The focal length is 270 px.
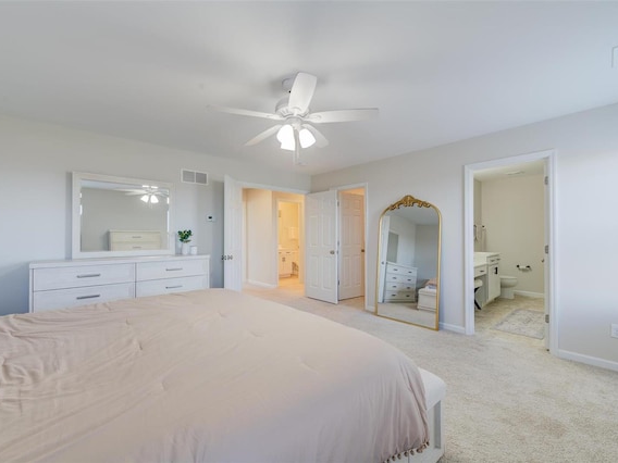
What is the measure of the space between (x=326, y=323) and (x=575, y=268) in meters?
2.76

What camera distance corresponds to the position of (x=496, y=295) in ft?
16.4

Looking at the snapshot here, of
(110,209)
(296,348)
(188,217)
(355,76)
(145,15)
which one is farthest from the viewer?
(188,217)

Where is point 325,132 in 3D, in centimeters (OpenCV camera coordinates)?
(18, -114, 313)

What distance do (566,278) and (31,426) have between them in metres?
3.89

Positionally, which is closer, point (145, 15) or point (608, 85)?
point (145, 15)

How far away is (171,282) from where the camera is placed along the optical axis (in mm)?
3237

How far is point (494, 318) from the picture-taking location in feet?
13.3

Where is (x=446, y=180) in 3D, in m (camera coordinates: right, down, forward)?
(1.79, -0.66, 3.65)

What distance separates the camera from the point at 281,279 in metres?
7.45

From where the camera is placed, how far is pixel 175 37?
1631 millimetres

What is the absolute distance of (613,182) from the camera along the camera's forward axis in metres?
2.59

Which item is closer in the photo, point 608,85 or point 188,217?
point 608,85

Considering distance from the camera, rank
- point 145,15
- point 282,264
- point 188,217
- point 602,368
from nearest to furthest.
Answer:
1. point 145,15
2. point 602,368
3. point 188,217
4. point 282,264

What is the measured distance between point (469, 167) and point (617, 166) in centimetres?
120

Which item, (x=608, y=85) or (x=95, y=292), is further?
(x=95, y=292)

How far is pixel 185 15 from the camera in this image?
58.0 inches

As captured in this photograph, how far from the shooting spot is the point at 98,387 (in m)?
0.89

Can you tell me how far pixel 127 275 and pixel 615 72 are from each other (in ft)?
15.2

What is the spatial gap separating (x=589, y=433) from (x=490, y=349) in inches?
48.1

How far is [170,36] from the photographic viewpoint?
1.62m

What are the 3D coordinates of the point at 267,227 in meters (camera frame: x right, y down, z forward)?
(-1.02, -0.09, 6.53)

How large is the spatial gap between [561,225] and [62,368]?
3944 mm
